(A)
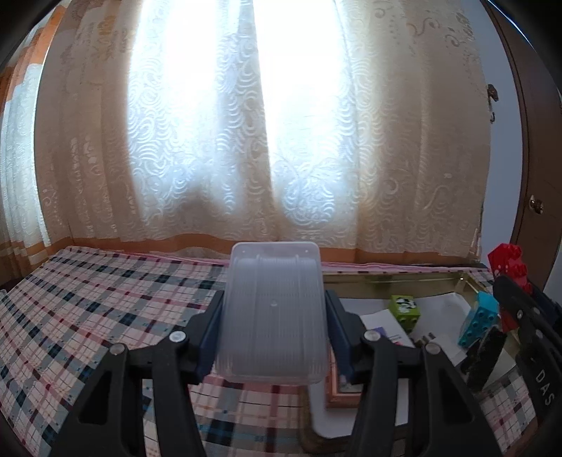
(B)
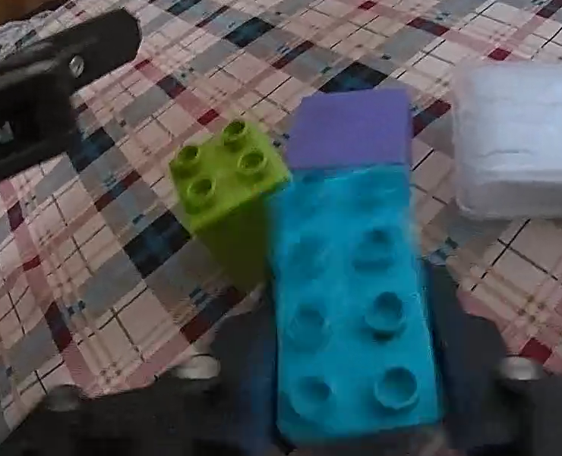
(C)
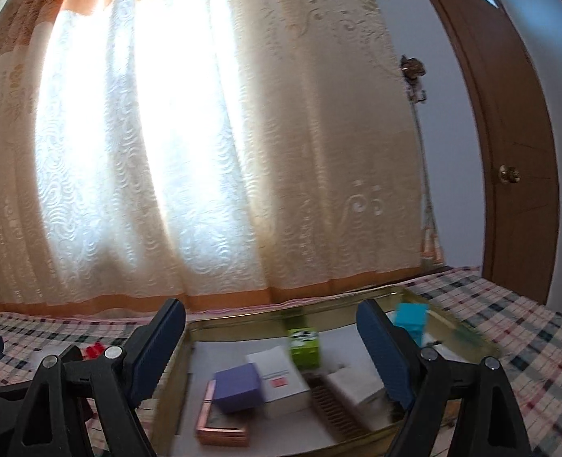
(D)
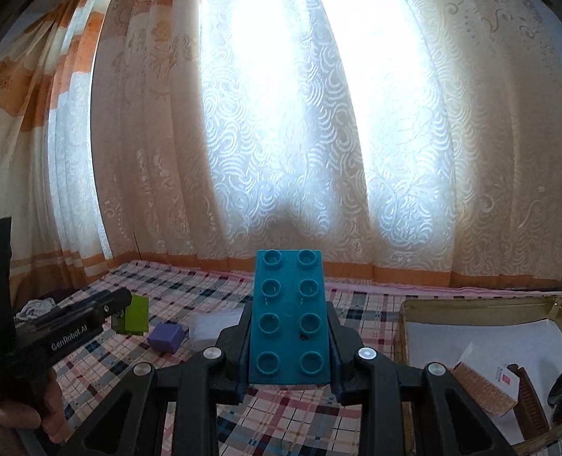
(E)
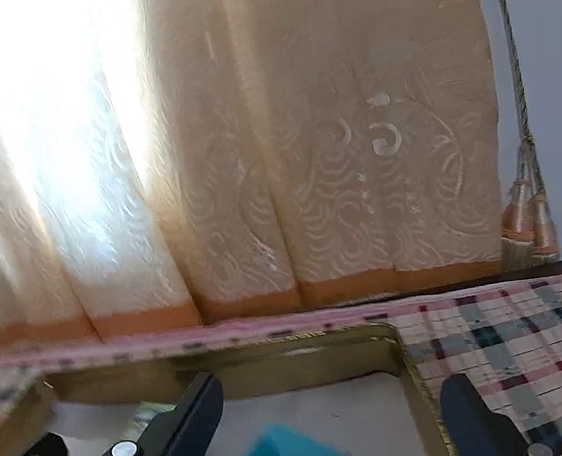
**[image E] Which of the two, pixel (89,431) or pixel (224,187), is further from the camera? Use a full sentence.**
As for pixel (89,431) and pixel (224,187), the farther away is pixel (224,187).

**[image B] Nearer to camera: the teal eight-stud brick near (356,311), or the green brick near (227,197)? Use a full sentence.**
Between the teal eight-stud brick near (356,311) and the green brick near (227,197), the one more in the foreground is the teal eight-stud brick.

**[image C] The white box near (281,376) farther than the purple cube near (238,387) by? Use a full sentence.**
The white box near (281,376) is more remote from the camera than the purple cube near (238,387) by 2.9 cm.

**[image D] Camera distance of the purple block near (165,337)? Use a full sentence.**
The purple block near (165,337) has a depth from the camera of 24.6 cm.

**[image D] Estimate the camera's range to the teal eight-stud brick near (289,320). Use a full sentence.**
The teal eight-stud brick near (289,320) appears at a camera distance of 8.9 cm.

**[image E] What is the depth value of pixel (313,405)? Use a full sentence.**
Pixel (313,405) has a depth from the camera of 20.2 cm.

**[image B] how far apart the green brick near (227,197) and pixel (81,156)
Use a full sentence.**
Taking depth into account, the green brick near (227,197) and pixel (81,156) are 14.0 cm apart.

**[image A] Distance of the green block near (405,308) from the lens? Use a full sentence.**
Along the camera's viewing axis, the green block near (405,308) is 21.3 cm out.

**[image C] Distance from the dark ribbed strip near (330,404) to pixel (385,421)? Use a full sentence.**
The Euclidean distance from pixel (385,421) to the dark ribbed strip near (330,404) measures 5.2 cm.

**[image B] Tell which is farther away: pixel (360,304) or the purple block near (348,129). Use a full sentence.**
Given pixel (360,304) and the purple block near (348,129), the farther one from the lens is the purple block near (348,129).

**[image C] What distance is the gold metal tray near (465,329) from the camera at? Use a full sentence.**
The range from the camera to the gold metal tray near (465,329) is 18.3 cm.

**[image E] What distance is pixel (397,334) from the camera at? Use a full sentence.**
The range from the camera to pixel (397,334) is 18.7 cm.

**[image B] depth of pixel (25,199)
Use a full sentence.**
As far as I can tell, pixel (25,199) is 21.9 cm from the camera.

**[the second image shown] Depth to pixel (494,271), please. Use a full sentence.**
Relative to the camera, pixel (494,271) sits at a depth of 12.8 cm.

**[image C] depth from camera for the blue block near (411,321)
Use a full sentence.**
The camera is separated from the blue block near (411,321) by 19.0 cm.

